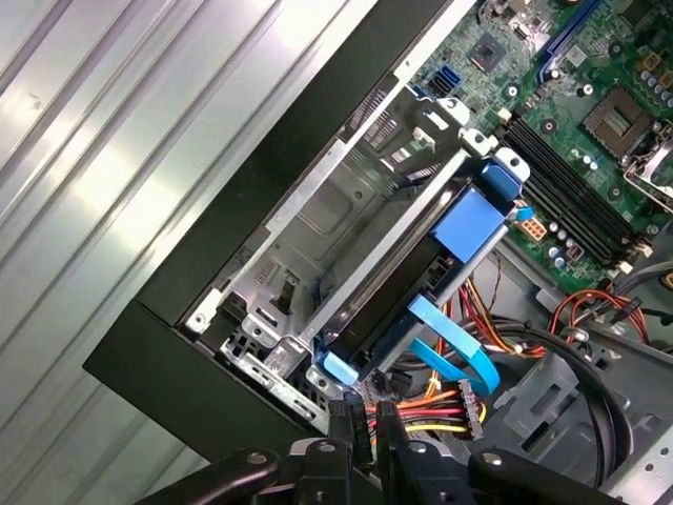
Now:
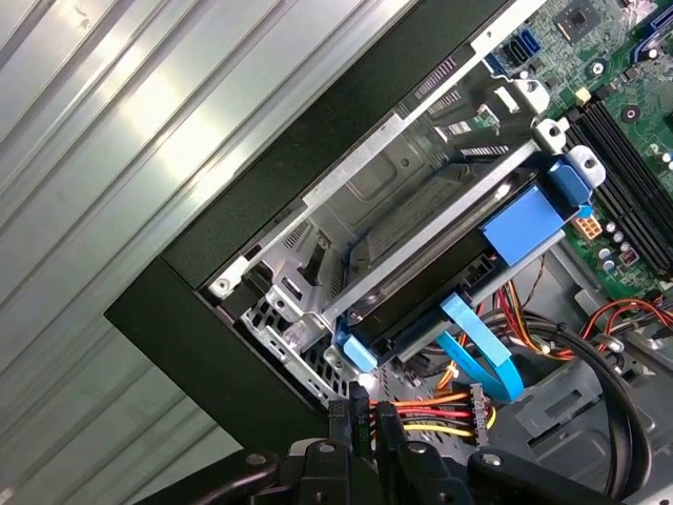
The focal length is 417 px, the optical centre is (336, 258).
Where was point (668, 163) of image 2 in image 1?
[589, 164]
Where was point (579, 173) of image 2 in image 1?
[507, 170]
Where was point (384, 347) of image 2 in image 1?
[363, 360]
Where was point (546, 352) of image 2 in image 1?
[519, 352]
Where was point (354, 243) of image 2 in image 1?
[322, 276]
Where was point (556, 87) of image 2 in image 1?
[481, 111]
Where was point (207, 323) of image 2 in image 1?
[188, 359]
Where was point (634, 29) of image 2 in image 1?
[535, 56]
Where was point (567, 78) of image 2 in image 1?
[488, 102]
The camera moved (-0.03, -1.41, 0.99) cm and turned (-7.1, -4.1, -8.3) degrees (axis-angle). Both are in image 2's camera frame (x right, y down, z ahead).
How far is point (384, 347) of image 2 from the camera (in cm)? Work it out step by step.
In image 1: (363, 360)
Lens distortion: small
Without the rotation = (363, 360) rotated by (7.1, 4.1, 8.3) degrees = (381, 312)
Shift in y = 312 − 347 = -35 px
Pixels from centre = 312 − 258 = 54 px
Depth = (focal length × move down − pixels from centre × move ahead) / shift = (417 × (-1.41) − 54 × 0.99) / (-35) = (-587.97 − 53.46) / (-35) = -641.43 / (-35) = 18.3 cm
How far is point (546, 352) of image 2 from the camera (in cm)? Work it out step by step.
In image 1: (519, 352)
Lens distortion: small
Without the rotation = (519, 352) rotated by (7.1, 4.1, 8.3) degrees = (539, 329)
Shift in y = 329 − 352 = -23 px
Pixels from centre = 329 − 258 = 71 px
Depth = (focal length × move down − pixels from centre × move ahead) / shift = (417 × (-1.41) − 71 × 0.99) / (-23) = (-587.97 − 70.29) / (-23) = -658.26 / (-23) = 28.6 cm
